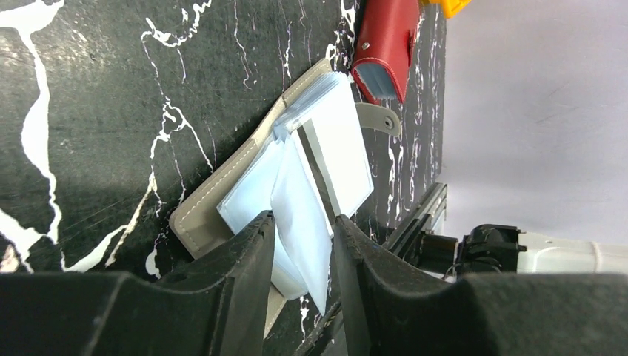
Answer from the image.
Q1. sideways offset the red wallet at <386, 38> vs gripper
A1. 0.067 m to the right

Q2. What advance is still needed to bring the fingertips level with the red wallet at <386, 38>?
A2. 0.174 m

